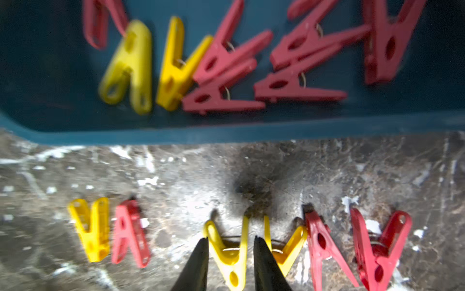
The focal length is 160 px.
how far ahead along the gripper direction is the yellow clothespin at (234, 264) Answer: 11 mm.
What horizontal-and-vertical displacement aligns the gripper with the yellow clothespin at (234, 264)? Answer: Move 3 mm to the right and 39 mm down.
